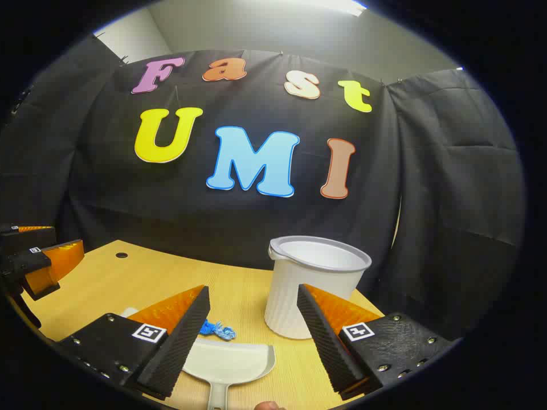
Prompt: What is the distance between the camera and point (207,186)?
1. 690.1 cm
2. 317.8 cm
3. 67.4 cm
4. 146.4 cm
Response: 3. 67.4 cm

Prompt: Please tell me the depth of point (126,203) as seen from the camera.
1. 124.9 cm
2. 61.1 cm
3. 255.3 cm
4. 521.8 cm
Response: 2. 61.1 cm

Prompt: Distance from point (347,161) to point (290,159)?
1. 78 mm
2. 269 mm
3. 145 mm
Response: 2. 269 mm

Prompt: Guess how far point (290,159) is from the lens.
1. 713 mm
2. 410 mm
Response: 1. 713 mm

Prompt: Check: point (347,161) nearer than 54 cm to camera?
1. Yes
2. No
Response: 2. No

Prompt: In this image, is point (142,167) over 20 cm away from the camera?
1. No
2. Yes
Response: 2. Yes

